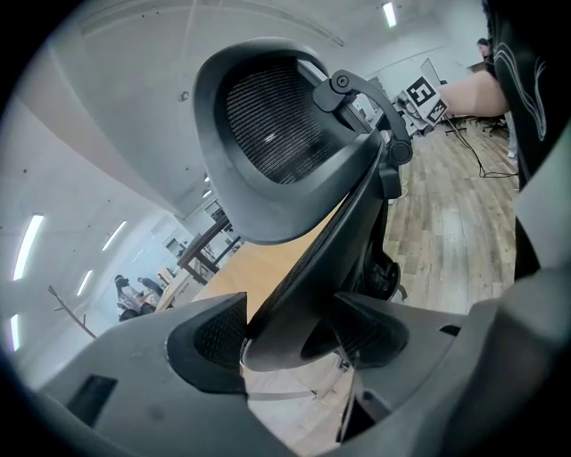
Compute the depth of the point at column 396, row 202 in camera coordinates.
1. 205 centimetres
2. 140 centimetres
3. 301 centimetres
Answer: 2
What is the distance between the camera and the point at column 404, row 203?
1. 131 centimetres
2. 91 centimetres
3. 64 centimetres
4. 44 centimetres
Answer: 1
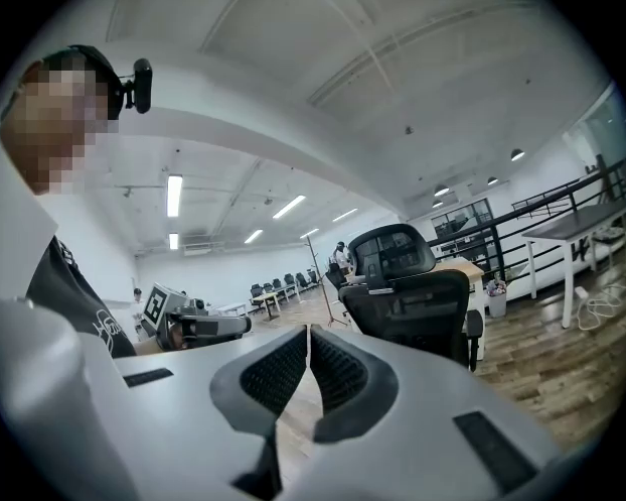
Compute the depth of the point at column 189, row 157 in camera coordinates.
1. 119 centimetres
2. 187 centimetres
3. 76 centimetres
4. 293 centimetres
Answer: 2
What is the distance between the camera and the point at column 401, row 278?
1. 45 centimetres
2. 7 centimetres
3. 24 centimetres
4. 13 centimetres
Answer: 1
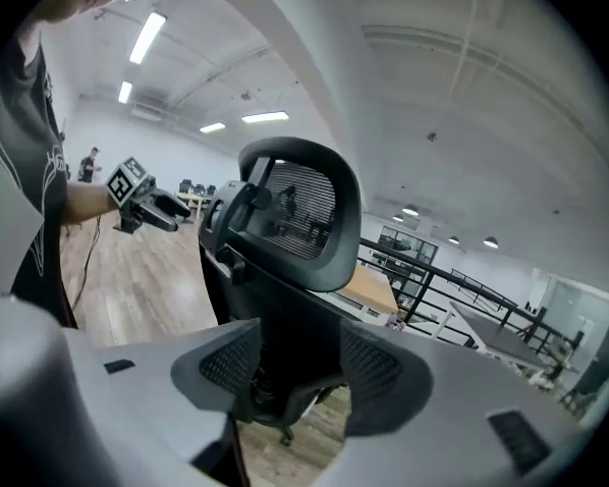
Compute the depth of the point at column 259, row 163 in camera coordinates.
1. 40 centimetres
2. 23 centimetres
Answer: 2
What is the distance between the camera and the point at column 324, row 187?
1. 21 centimetres
2. 12 centimetres
Answer: 1
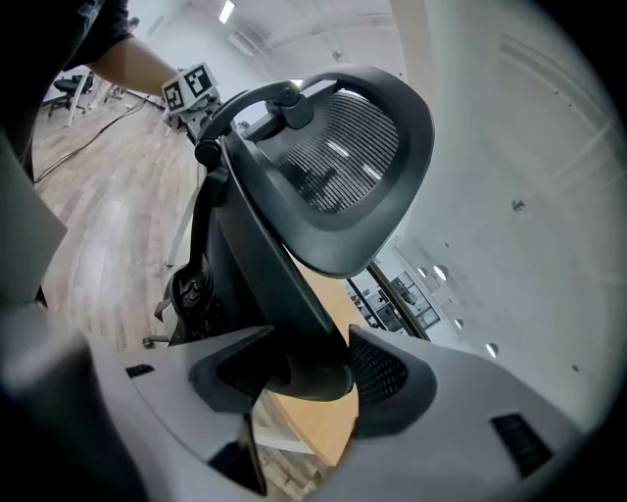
Compute the depth of the point at column 313, row 325 in camera coordinates.
1. 9 centimetres
2. 30 centimetres
3. 16 centimetres
4. 55 centimetres
Answer: 1
What is the distance between the camera and the point at column 318, row 323?
1. 2 centimetres
2. 4 centimetres
3. 1 centimetre
4. 9 centimetres
Answer: 4
